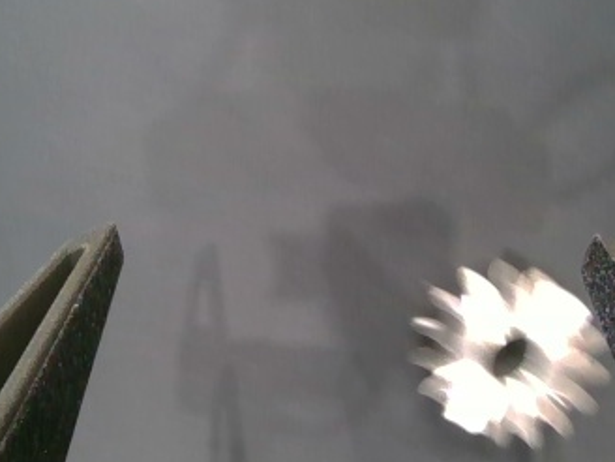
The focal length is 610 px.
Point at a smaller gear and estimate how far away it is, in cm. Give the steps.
Pixel: (512, 365)
Opposite edges: (467, 431), (552, 280)
Size in the image = √((552 − 467)² + (431 − 280)²) = 173 px
True size ≈ 6.0 cm
Depth = focal length × true size ÷ size in the image = 610 × 6.0 ÷ 173 = 21.2 cm
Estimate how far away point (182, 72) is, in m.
0.215
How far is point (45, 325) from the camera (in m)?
0.093
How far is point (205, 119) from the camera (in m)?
0.215
